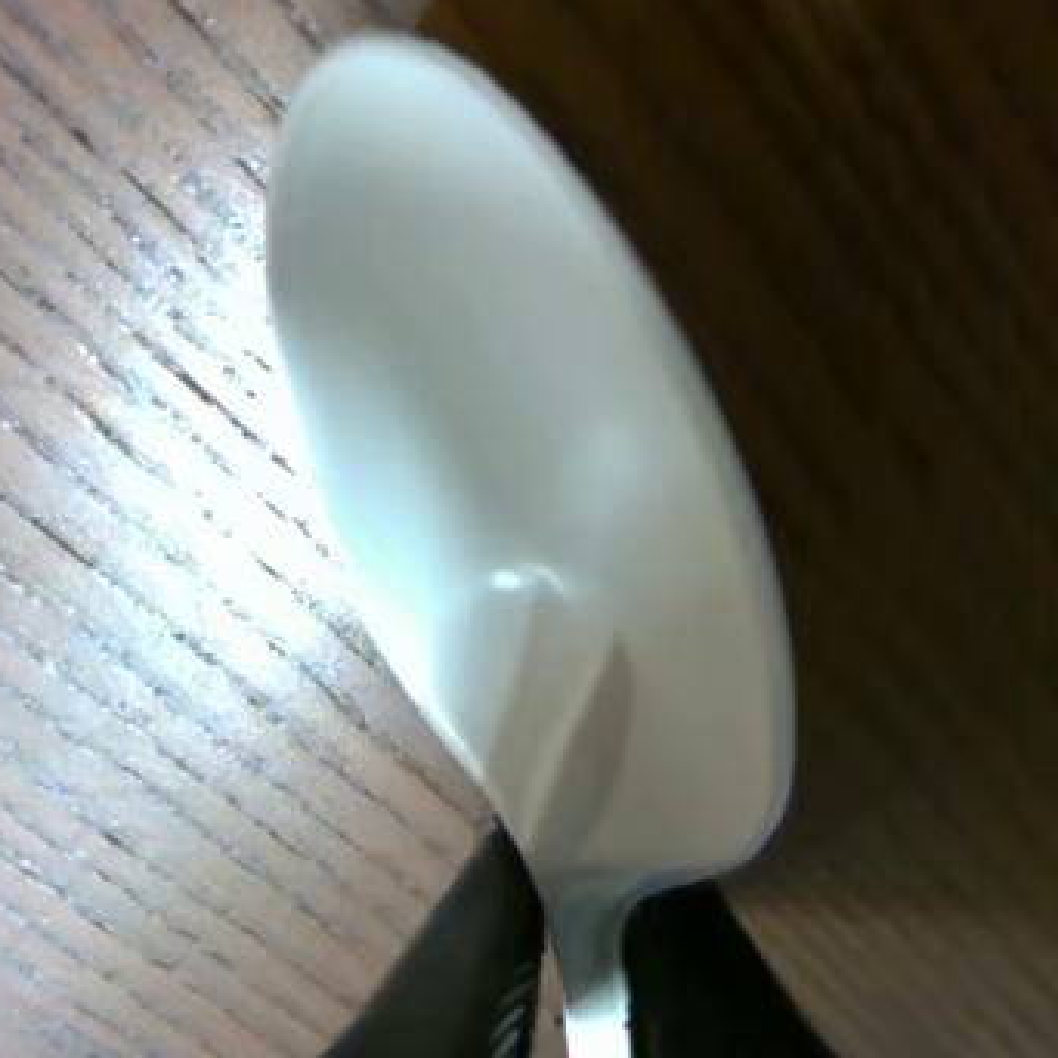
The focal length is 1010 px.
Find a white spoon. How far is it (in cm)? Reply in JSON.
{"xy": [533, 484], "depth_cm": 7.3}
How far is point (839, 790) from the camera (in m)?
0.091
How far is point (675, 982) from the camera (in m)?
0.063
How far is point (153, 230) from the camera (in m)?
0.066
